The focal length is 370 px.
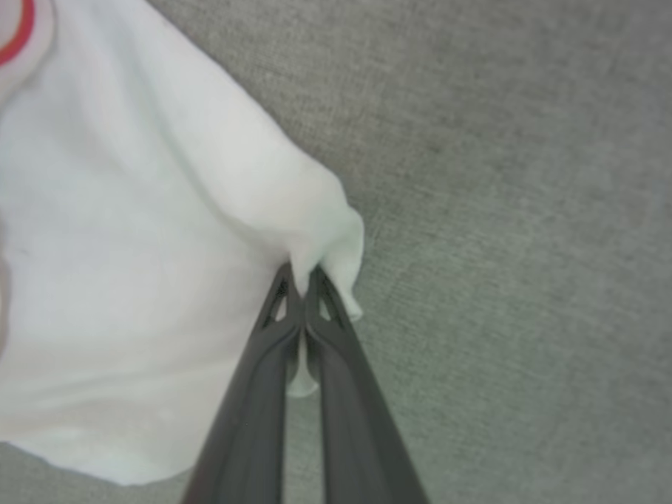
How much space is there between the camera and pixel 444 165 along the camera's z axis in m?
0.087

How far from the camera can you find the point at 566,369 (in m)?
0.107

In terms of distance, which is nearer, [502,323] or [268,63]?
[268,63]

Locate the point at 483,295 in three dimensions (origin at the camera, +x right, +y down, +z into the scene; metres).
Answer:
(0.038, 0.011, 0.098)

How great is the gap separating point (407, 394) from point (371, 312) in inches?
1.13

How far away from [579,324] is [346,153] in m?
0.078

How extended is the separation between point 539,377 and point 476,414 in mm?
20

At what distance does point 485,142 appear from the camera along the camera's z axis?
0.086 metres

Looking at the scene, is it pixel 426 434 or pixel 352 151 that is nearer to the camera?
pixel 352 151

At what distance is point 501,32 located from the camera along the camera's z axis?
0.080 meters

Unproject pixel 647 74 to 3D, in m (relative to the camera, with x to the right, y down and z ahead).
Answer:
(0.070, -0.040, 0.085)

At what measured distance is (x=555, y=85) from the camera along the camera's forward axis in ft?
0.276

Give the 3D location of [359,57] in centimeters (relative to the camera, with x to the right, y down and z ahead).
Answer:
(0.5, -4.2, 7.9)

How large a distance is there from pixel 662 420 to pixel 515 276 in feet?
0.230

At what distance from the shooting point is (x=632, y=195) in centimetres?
9.3

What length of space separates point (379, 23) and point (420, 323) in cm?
7.3

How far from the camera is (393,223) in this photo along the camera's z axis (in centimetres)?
9.0

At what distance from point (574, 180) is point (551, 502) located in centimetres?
10.3

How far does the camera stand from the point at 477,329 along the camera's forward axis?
10.1cm

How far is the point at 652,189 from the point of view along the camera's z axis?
93 millimetres
